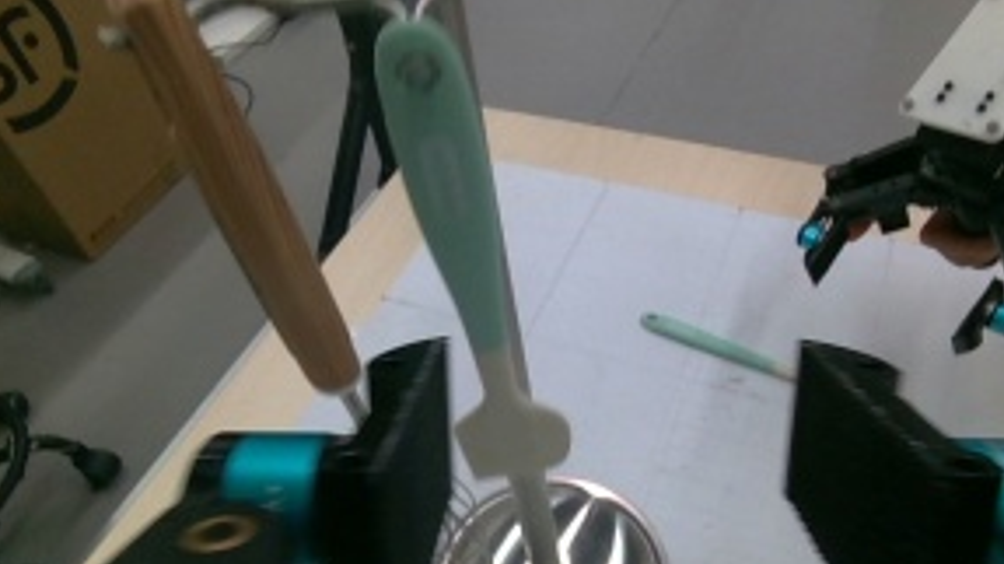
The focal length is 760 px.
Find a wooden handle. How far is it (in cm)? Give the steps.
Position in the image: (246, 204)
Edge pixels: (203, 195), (269, 162)
Apparent size = √((269 - 203)² + (195 - 162)²) = 74 px
Physical size ≈ 1.6 cm
Depth = focal length · physical size / apparent size = 760 · 1.6 / 74 = 16.4 cm
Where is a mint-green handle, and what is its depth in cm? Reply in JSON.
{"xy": [432, 110], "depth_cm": 14.2}
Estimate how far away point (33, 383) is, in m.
1.425
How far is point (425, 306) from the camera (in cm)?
62.2
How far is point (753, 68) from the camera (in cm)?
186.7
